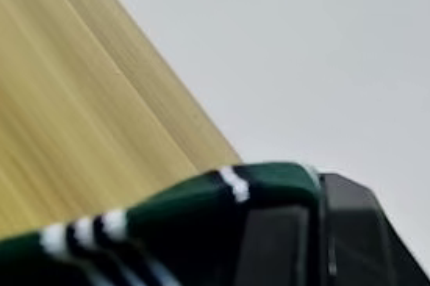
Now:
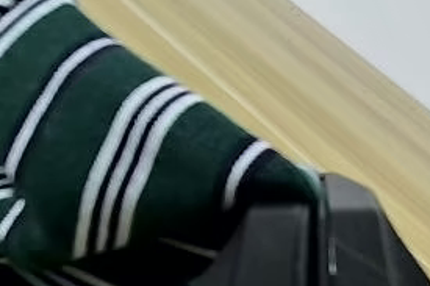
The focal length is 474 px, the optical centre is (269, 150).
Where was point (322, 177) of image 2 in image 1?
on the gripper
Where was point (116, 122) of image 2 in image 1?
moved
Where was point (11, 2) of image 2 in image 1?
moved
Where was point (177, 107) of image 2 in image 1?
moved
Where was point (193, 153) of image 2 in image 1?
moved
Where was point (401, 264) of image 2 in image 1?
on the gripper
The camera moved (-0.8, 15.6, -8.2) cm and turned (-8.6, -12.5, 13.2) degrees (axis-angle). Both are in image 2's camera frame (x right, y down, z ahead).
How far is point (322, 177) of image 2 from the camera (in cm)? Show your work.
Same point in image 1: it moves with the camera, so can't triangulate
Depth ≈ 8.3 cm
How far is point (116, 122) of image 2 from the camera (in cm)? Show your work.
Same point in image 1: it moved, so can't triangulate
Depth ≈ 9.4 cm
